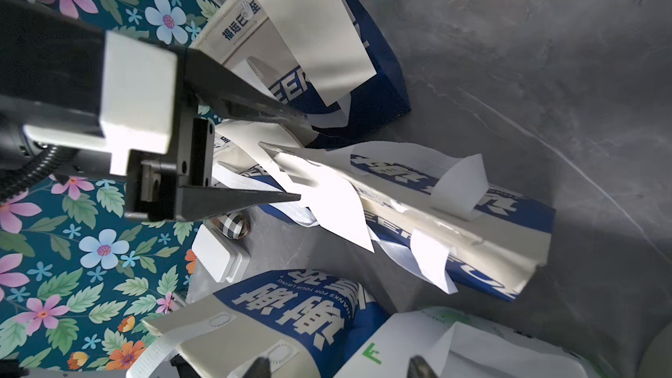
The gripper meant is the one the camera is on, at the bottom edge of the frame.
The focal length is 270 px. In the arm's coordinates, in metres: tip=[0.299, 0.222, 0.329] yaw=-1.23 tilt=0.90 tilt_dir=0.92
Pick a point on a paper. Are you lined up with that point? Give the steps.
Paper: pixel (306, 9)
Where the gripper would land if lowered straight down: (450, 324)
Offset right in the picture ≈ -0.085 m
Offset up in the picture ≈ 0.277 m
Picture right, in the arm's axes = (cos(yaw), sin(yaw)) = (cos(-1.23), sin(-1.23)) = (0.334, -0.942)
Picture up, in the arm's axes = (-sin(yaw), cos(yaw)) = (0.942, 0.334)
Move = offset right · picture right + offset up · picture up = -0.085 · (0.334, -0.942) + 0.277 · (0.942, 0.334) = (0.233, 0.173) m
Target = tip + move = (0.299, 0.222) + (0.233, 0.173) = (0.532, 0.395) m
Distance to move = √(0.233² + 0.173²) = 0.290 m
Lined up (within 0.02 m)? 0.290 ≥ 0.02, so no
